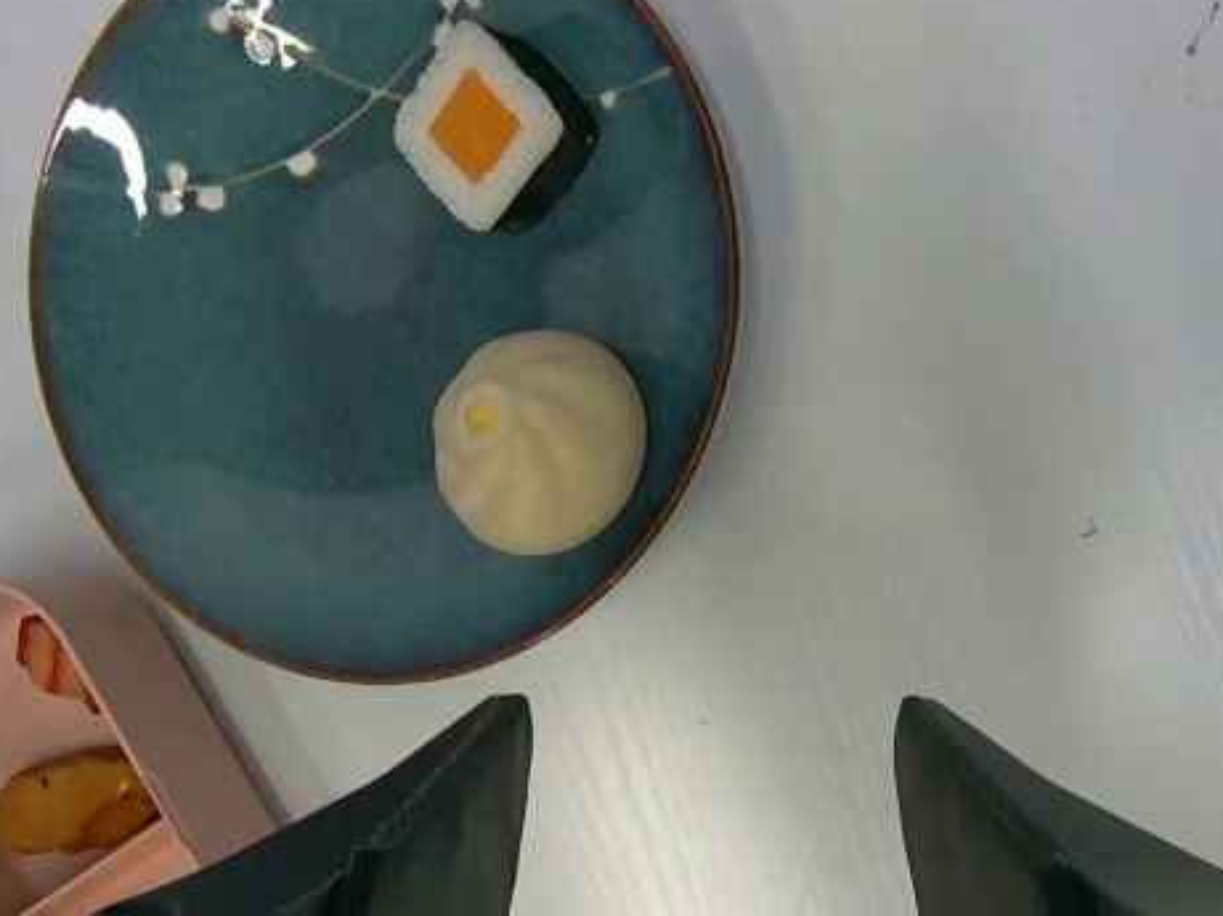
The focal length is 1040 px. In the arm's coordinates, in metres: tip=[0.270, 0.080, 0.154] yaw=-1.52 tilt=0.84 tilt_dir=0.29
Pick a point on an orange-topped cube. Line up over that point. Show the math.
Orange-topped cube: pixel (473, 126)
Where the gripper would land: (850, 625)
Error right in the picture ≈ -0.091 m
Error up in the picture ≈ 0.130 m
Picture right, in the arm's axes = (cos(yaw), sin(yaw)) = (cos(-1.52), sin(-1.52)) = (0.051, -0.999)
Picture up, in the arm's axes = (-sin(yaw), cos(yaw)) = (0.999, 0.051)
Move = error right · picture right + error up · picture up = -0.091 · (0.051, -0.999) + 0.130 · (0.999, 0.051) = (0.125, 0.098) m
New position = tip + move = (0.270, 0.080) + (0.125, 0.098) = (0.395, 0.178) m
Distance to move = √(0.125² + 0.098²) = 0.159 m
Lined up before the move (within 0.02 m)? 0.159 ≥ 0.02, so no
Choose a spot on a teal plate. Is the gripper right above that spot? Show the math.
Teal plate: pixel (248, 343)
Where the gripper would land: (850, 625)
Error right in the picture ≈ -0.179 m
Error up in the picture ≈ 0.083 m
Picture right, in the arm's axes = (cos(yaw), sin(yaw)) = (cos(-1.52), sin(-1.52)) = (0.051, -0.999)
Picture up, in the arm's axes = (-sin(yaw), cos(yaw)) = (0.999, 0.051)
Move = error right · picture right + error up · picture up = -0.179 · (0.051, -0.999) + 0.083 · (0.999, 0.051) = (0.074, 0.183) m
New position = tip + move = (0.270, 0.080) + (0.074, 0.183) = (0.344, 0.263) m
Distance to move = √(0.074² + 0.183²) = 0.197 m
Lined up (within 0.02 m)? 0.197 ≥ 0.02, so no
